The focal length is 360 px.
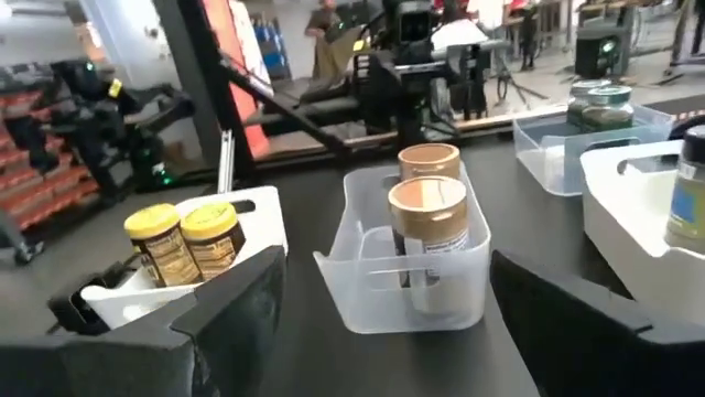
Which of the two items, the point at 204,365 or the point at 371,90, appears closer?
the point at 204,365

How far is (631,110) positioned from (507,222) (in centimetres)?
21.3

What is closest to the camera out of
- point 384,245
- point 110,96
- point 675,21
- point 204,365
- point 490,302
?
point 204,365

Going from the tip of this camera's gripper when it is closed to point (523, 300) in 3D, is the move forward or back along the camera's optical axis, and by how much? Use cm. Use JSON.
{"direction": "back", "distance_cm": 2.1}

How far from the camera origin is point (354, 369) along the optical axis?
28.1 cm

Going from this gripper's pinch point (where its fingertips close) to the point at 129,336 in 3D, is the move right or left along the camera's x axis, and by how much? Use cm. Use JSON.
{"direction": "left", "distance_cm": 4.6}

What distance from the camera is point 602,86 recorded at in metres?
0.461

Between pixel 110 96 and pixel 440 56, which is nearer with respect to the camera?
pixel 440 56

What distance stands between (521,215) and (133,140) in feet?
2.547

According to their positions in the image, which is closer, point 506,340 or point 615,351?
point 615,351

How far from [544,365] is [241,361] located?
0.223 feet

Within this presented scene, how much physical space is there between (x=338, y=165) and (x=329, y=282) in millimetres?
472

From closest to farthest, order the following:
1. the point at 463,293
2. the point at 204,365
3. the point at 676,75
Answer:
1. the point at 204,365
2. the point at 463,293
3. the point at 676,75

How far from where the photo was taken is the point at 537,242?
15.19 inches

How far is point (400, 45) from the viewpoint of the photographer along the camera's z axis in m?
0.511

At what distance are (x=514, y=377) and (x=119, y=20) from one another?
128.00 inches

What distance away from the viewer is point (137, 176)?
0.815 m

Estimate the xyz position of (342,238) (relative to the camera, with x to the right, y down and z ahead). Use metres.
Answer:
(-0.015, 0.039, 0.373)

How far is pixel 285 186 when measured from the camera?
685 mm

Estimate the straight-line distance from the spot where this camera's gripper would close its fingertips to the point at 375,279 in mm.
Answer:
173

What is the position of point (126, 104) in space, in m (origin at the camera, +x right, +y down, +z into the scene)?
(-0.470, -0.197, 0.721)

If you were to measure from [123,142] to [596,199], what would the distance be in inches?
33.40

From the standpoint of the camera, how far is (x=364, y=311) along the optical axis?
0.976 feet

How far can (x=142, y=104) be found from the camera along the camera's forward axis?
762 millimetres

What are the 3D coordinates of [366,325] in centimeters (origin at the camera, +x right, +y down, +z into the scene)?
(0.8, 10.7, 30.7)

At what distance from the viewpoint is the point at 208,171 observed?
864 millimetres

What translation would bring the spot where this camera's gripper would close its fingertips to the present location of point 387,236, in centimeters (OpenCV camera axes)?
(2.8, 2.7, 34.4)
